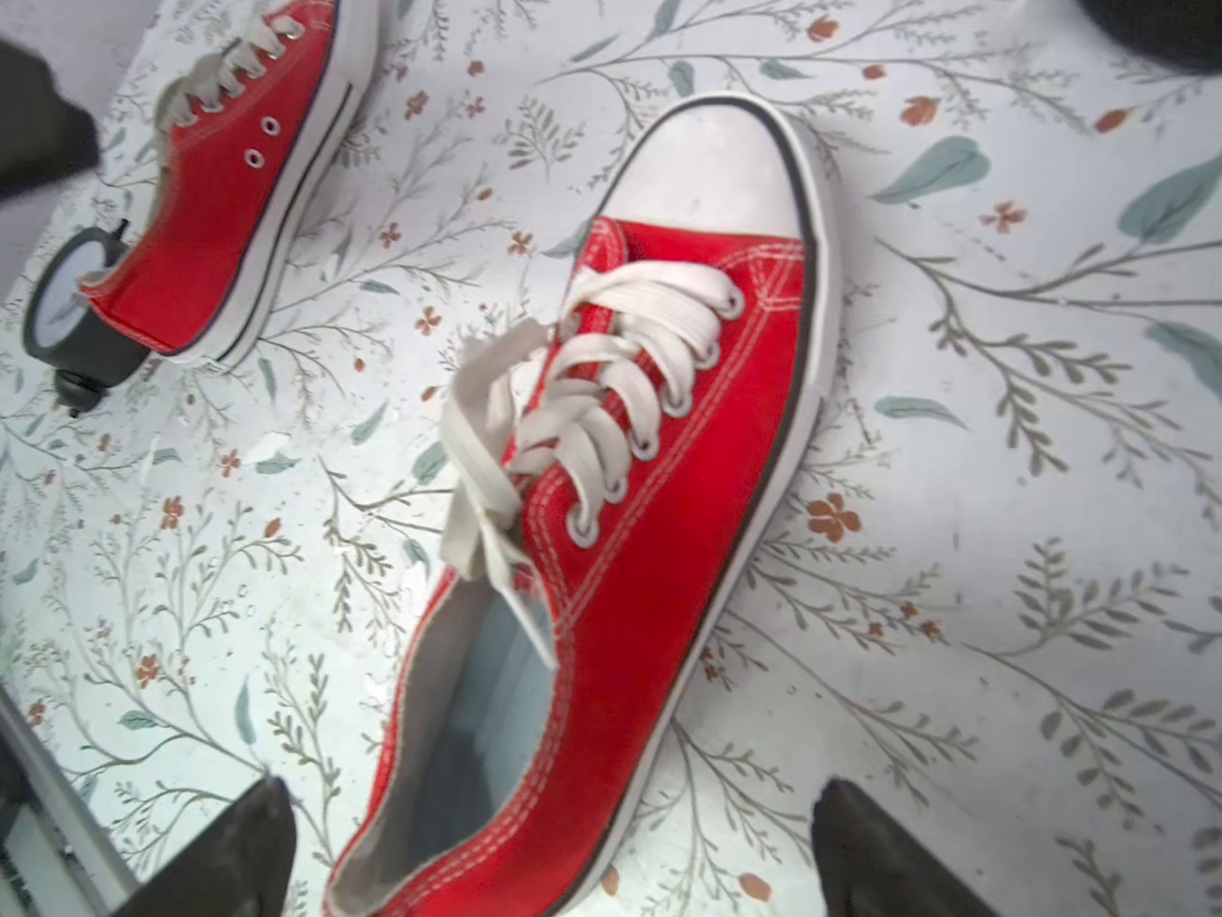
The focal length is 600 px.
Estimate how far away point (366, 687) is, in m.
0.240
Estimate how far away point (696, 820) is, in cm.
17.6
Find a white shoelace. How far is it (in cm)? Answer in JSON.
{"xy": [217, 74], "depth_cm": 31.2}
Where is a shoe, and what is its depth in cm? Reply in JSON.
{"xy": [618, 495], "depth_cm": 15.1}
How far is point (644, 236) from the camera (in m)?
0.188
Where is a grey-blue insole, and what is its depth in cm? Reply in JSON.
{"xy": [500, 705], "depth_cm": 15.2}
